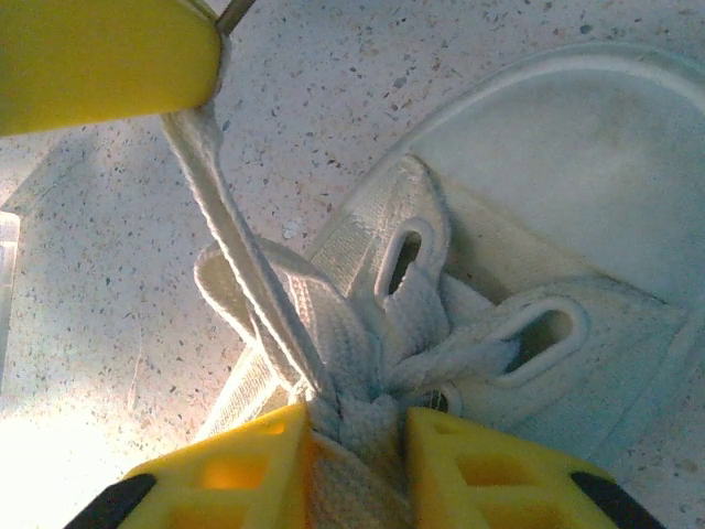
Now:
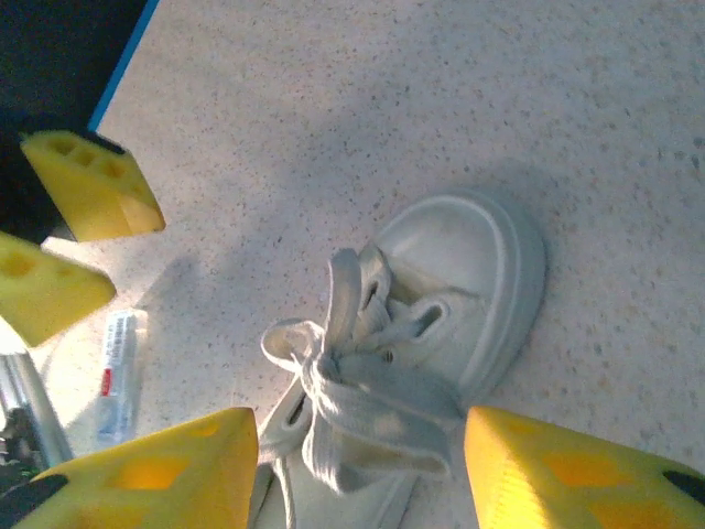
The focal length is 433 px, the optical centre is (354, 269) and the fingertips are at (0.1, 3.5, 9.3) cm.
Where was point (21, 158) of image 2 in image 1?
out of view
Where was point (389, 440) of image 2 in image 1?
out of view
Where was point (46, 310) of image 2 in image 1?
out of view
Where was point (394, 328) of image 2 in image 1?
[460, 349]
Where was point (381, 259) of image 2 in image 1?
[429, 185]
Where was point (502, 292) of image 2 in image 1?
out of view
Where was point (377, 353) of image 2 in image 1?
[418, 394]
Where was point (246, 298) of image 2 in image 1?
[166, 215]
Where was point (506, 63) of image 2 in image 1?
out of view
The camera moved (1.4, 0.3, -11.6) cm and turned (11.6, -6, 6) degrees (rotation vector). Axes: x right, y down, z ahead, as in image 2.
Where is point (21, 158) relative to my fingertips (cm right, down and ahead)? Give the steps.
In image 1: out of view, so can't triangulate
Depth ≈ 18.5 cm
Right of the camera ≈ -14.4 cm
Down from the camera ≈ -4.8 cm
From the fingertips = (right, down, depth) - fingertips = (-14.4, -4.8, 18.5) - (0.1, 3.5, 9.3) = (-14.5, -8.3, 9.2) cm
Between the fingers? no
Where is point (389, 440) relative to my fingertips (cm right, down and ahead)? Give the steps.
In image 1: out of view, so can't triangulate
Depth ≈ 16.5 cm
Right of the camera = (x - centre x) * depth / focal length = (389 - 354) * 16.5 / 433 = 1.3 cm
Down from the camera = (y - centre y) * depth / focal length = (440 - 269) * 16.5 / 433 = 6.5 cm
From the fingertips = (right, down, depth) - fingertips = (1.3, 6.5, 16.5) - (0.1, 3.5, 9.3) = (1.2, 3.0, 7.2) cm
Between the fingers? no
